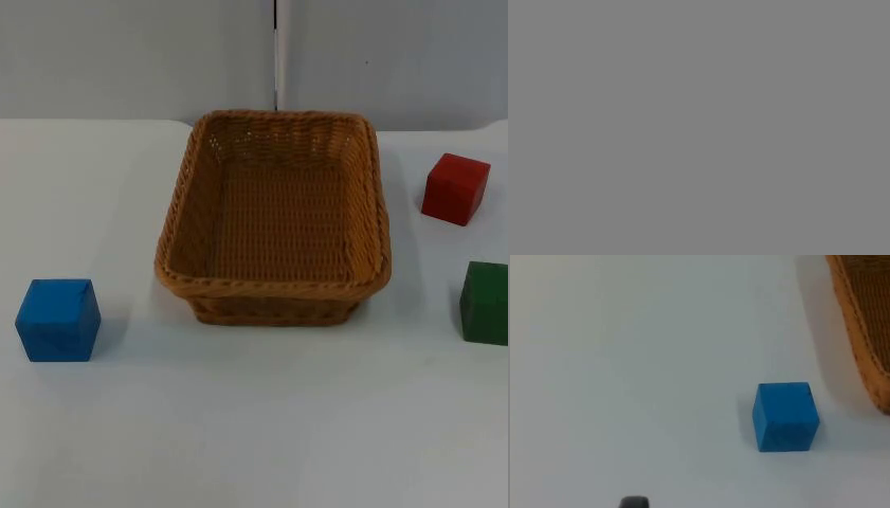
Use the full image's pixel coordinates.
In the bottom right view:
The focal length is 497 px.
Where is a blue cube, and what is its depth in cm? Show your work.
Location: (786, 417)
Opposite edges: (786, 383), (786, 451)
Size in the image = 451 - 383 = 68 px
True size ≈ 6.7 cm
Distance = focal length × true size / size in the image = 497 × 6.7 / 68 = 49.0 cm
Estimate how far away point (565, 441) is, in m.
0.502
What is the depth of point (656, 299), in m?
0.652
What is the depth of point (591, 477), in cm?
47.4
